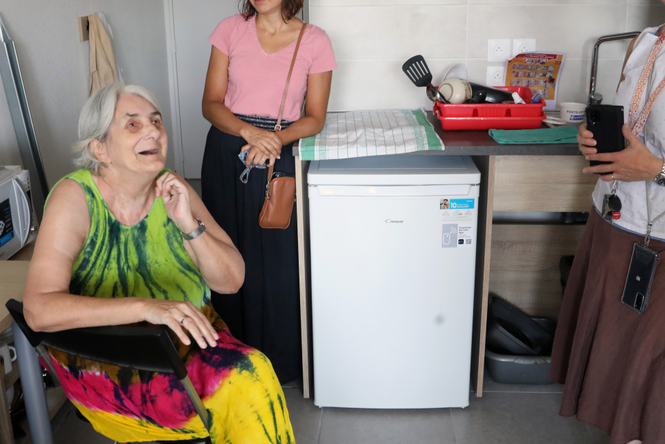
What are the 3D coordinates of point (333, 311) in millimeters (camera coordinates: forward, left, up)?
(2315, -3, -283)

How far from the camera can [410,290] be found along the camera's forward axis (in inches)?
90.0

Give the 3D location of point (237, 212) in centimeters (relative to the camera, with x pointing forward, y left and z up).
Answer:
(238, 31, 3)

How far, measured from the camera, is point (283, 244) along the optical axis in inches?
93.5

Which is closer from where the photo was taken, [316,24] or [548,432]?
[548,432]

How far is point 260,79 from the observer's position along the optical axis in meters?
2.31

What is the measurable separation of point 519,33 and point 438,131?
64 cm

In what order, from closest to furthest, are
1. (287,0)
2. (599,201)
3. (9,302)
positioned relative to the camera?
(9,302) < (599,201) < (287,0)

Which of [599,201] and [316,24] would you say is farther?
[316,24]

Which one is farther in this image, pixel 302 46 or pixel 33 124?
pixel 33 124

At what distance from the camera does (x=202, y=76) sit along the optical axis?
4791 mm

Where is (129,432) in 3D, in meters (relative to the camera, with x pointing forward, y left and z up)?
(1.63, 0.46, -0.47)

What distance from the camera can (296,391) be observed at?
259 cm

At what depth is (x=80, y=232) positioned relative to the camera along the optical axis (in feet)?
5.16

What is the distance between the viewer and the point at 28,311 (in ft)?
4.85

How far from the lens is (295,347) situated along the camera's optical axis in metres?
2.53

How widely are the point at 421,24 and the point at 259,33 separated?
73 cm

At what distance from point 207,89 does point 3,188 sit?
71cm

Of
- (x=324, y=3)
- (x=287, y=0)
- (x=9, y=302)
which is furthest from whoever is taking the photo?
(x=324, y=3)

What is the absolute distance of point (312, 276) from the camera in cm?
228

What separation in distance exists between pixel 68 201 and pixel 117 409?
466 mm

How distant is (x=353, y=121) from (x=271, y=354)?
863 mm

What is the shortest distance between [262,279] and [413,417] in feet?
2.23
